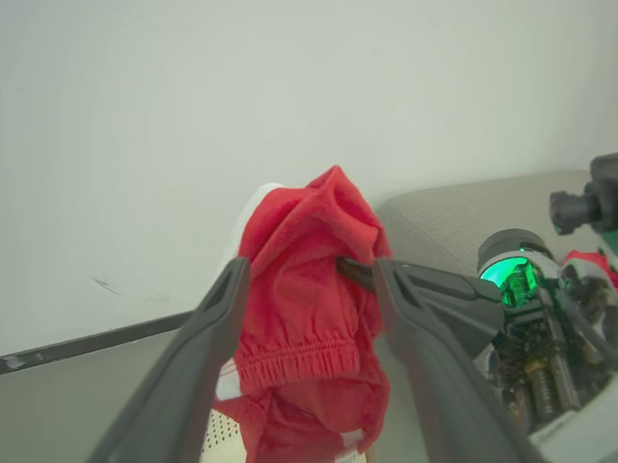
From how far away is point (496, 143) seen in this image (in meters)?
0.84

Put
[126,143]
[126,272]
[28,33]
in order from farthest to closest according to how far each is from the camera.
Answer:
[126,272], [126,143], [28,33]

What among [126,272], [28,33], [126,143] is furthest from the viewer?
[126,272]

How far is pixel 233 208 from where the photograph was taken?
0.61m

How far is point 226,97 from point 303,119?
14.0cm

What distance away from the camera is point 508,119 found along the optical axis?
79.8 cm

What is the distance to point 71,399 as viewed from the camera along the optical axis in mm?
578

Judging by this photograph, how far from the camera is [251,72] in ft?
1.56

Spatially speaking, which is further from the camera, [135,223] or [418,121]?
[418,121]

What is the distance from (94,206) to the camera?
0.50 metres

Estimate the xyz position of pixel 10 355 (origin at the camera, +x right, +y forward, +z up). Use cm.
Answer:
(-56.6, 58.6, -23.5)

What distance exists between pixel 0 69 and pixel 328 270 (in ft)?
1.56

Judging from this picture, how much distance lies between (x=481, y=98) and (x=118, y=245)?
0.82 m

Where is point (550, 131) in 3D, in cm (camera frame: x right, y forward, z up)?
(74.5, 92.8, 30.8)

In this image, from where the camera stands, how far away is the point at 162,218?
56.4 cm

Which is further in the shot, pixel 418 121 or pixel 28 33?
pixel 418 121

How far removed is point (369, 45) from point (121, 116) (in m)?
0.41

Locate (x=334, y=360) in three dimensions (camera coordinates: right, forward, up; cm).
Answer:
(1.1, 13.7, -5.6)

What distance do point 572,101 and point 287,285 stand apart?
1.17 m

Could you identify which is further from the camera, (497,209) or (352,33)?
(497,209)

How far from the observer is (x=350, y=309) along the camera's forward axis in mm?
142

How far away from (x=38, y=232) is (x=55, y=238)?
0.082 feet

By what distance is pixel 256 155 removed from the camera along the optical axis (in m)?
0.57
